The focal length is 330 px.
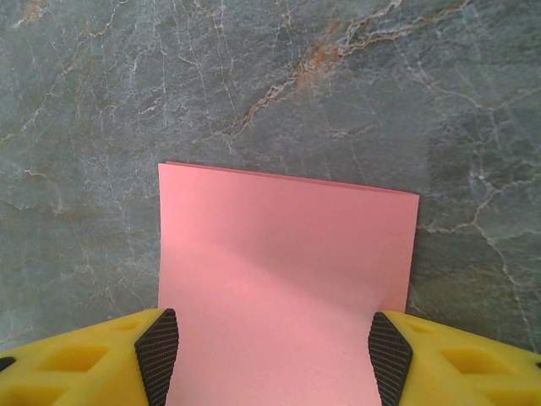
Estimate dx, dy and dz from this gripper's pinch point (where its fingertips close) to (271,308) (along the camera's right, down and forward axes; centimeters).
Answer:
(-0.1, 0.1, 1.7)

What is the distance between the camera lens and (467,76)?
0.08 metres

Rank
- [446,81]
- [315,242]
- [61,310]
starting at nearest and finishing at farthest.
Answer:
1. [446,81]
2. [315,242]
3. [61,310]

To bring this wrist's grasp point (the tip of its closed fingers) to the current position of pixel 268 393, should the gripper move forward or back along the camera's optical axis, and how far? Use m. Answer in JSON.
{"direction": "forward", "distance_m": 0.022}

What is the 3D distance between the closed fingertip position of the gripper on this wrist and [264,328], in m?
0.02

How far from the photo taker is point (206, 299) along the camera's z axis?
0.13 meters

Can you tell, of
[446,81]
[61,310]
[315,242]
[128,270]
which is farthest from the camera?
[61,310]

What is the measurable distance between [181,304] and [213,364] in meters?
0.03

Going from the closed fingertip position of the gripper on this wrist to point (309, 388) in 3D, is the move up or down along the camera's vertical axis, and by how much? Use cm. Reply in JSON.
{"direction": "down", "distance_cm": 2.6}

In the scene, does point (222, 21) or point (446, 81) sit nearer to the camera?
point (446, 81)

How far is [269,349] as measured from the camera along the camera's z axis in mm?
113

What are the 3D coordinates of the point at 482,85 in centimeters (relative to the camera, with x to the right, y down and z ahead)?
(4.8, -2.6, 7.5)

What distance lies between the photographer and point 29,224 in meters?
0.20

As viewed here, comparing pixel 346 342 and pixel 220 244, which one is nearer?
pixel 346 342

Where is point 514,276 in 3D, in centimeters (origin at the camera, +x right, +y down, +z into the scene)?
(5.6, 1.8, 7.6)

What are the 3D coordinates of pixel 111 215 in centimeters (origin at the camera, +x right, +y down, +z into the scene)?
(-7.5, 0.7, 15.2)

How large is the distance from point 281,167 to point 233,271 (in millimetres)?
41

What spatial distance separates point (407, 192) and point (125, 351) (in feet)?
0.25

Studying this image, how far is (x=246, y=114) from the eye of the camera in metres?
0.11

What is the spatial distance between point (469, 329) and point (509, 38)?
69 millimetres

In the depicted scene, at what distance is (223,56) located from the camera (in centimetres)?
11.1

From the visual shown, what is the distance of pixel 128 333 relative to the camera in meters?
0.07

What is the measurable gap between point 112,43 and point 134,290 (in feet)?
0.35

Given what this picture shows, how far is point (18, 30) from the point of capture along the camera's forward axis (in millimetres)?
178

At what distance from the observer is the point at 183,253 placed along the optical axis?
130 mm

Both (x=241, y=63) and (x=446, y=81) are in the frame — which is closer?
(x=446, y=81)

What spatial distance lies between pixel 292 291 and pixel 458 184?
57mm
